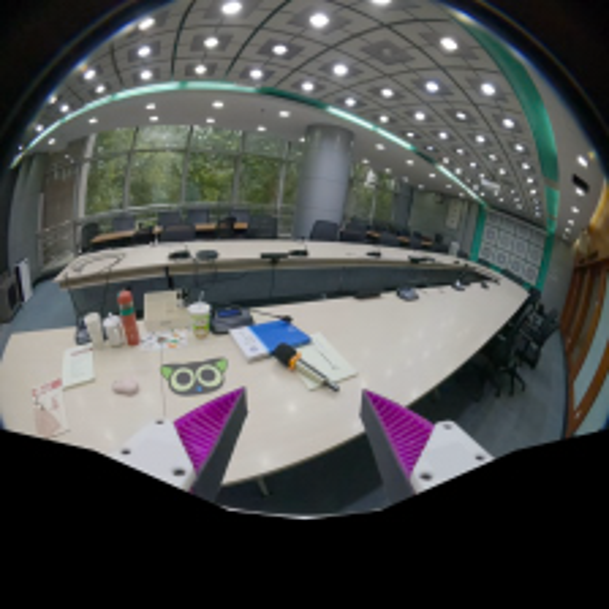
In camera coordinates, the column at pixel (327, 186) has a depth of 410.3 centimeters.
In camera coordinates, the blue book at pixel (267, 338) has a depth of 96.0 centimeters.
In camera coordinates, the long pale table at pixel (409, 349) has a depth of 107.8 centimeters.
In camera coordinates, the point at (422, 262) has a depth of 346.6 centimeters.
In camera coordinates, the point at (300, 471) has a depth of 118.4 centimeters.
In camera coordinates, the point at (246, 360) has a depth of 85.5 centimeters.
